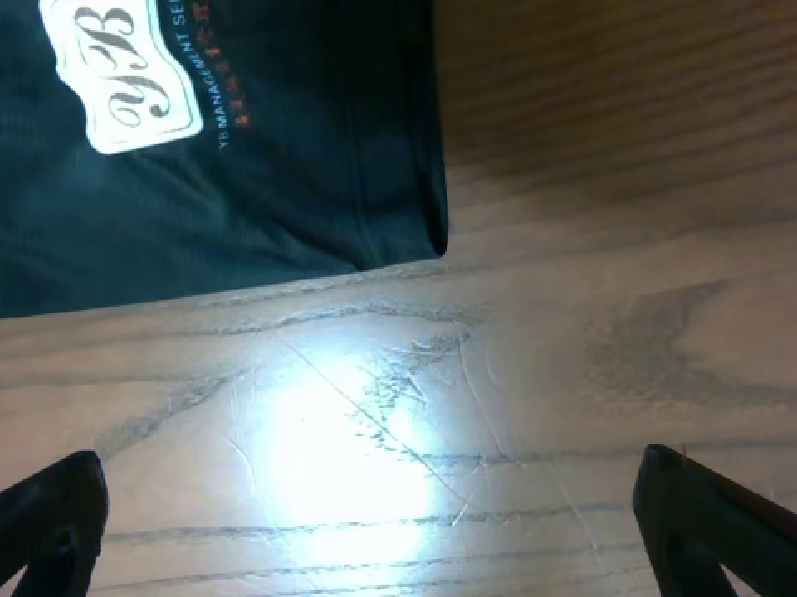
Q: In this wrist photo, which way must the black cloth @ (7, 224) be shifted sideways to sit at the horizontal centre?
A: right
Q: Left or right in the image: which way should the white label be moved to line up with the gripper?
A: right
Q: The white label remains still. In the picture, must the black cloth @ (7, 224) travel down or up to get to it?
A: up
